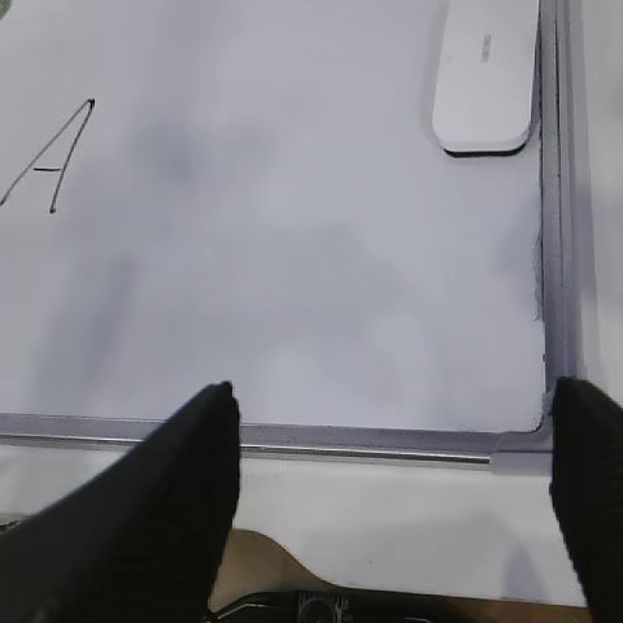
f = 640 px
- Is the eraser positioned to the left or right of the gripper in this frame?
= right
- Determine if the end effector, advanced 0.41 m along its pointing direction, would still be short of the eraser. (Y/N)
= N
